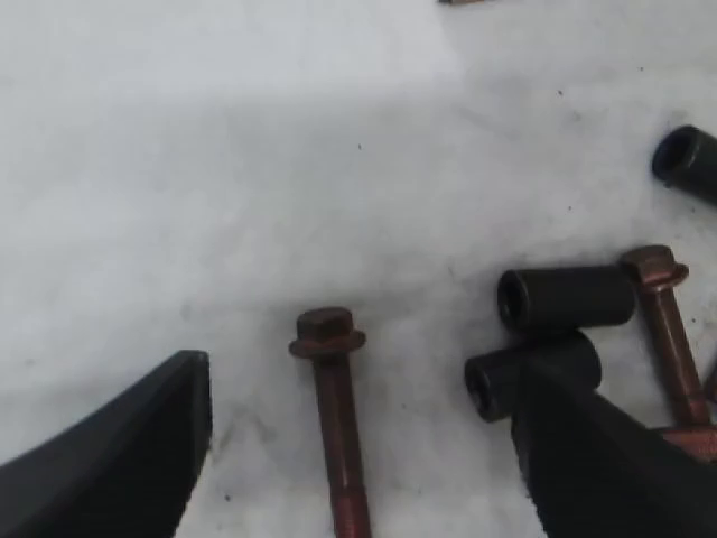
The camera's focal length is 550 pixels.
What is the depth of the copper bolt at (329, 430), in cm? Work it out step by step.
Actual size ≈ 5.4 cm
Edge pixels: (326, 308), (332, 512)
Size in pixels = √((332 − 326)² + (512 − 308)²) = 204 px
Depth = focal length × actual size / size in pixels = 550 × 5.4 / 204 = 14.6 cm
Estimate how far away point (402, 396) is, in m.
0.161
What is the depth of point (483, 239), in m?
0.166
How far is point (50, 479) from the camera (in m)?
0.070
